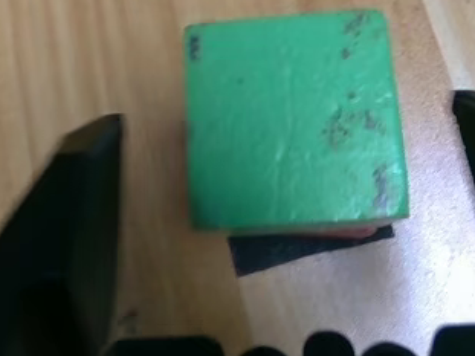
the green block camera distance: 0.115 m.
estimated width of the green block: 0.040 m.
